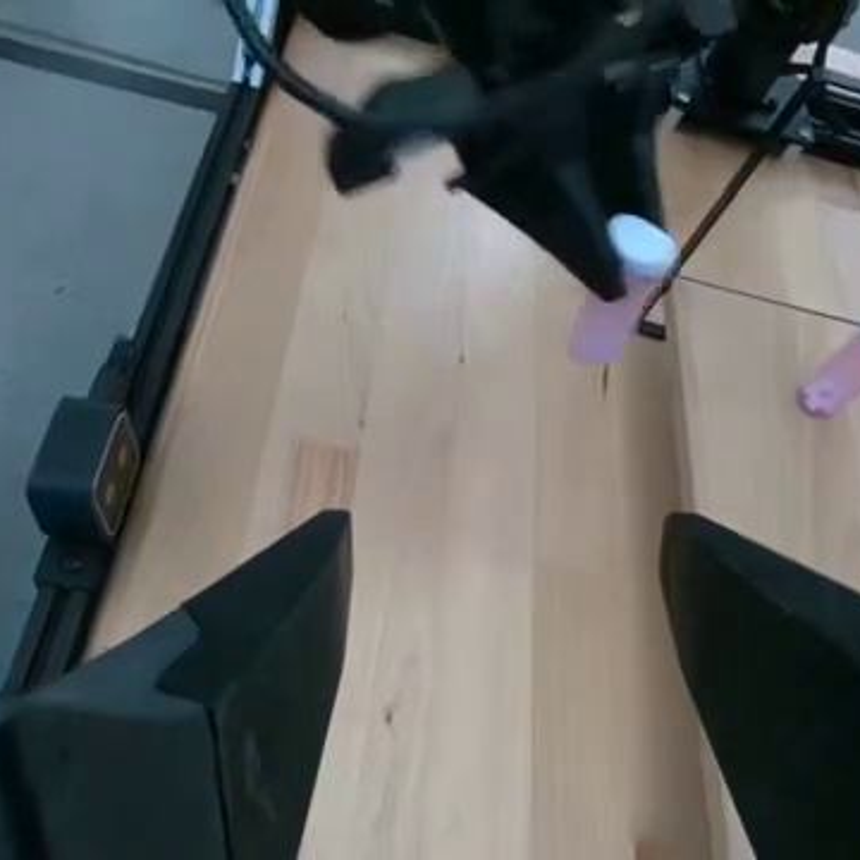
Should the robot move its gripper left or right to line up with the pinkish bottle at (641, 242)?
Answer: Right.
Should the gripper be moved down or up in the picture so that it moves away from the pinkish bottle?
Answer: Down.
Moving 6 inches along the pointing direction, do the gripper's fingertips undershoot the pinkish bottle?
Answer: Yes.
